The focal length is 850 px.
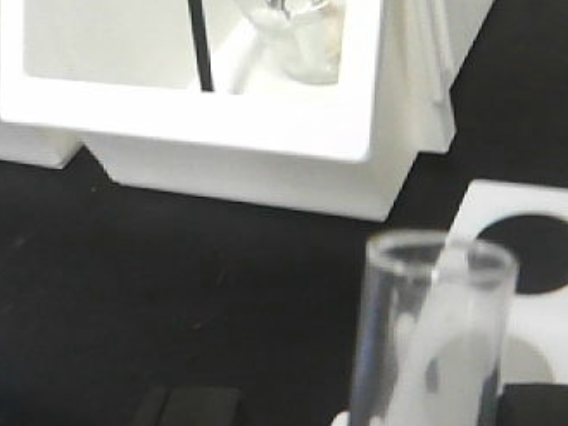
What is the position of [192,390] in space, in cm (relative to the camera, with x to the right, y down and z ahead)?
(-1.1, 2.2, 10.7)

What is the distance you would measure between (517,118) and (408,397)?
246mm

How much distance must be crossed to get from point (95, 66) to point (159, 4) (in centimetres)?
4.6

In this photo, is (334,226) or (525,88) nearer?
(334,226)

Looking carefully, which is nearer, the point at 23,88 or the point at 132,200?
the point at 23,88

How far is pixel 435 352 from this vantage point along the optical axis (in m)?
0.095

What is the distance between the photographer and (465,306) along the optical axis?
9.5 cm

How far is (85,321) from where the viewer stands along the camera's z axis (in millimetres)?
306

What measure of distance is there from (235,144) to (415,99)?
0.067m

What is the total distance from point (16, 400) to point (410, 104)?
0.164 meters

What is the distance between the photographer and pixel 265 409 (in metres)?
0.261

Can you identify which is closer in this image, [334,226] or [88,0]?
[334,226]

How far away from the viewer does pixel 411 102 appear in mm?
295

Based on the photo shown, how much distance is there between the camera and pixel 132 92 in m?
0.290

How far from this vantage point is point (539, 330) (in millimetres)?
143

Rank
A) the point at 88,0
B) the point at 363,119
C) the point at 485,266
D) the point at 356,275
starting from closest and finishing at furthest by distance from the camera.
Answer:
the point at 485,266, the point at 363,119, the point at 356,275, the point at 88,0

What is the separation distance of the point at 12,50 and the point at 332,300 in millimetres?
144

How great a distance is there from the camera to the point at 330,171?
29.9 cm

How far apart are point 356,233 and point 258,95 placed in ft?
0.348

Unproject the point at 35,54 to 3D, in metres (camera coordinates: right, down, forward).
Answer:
(-0.088, -0.057, 0.316)

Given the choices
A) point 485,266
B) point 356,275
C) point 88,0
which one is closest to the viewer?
point 485,266

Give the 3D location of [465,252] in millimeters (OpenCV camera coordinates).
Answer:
(21, 5, 97)

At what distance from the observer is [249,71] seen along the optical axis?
0.391m
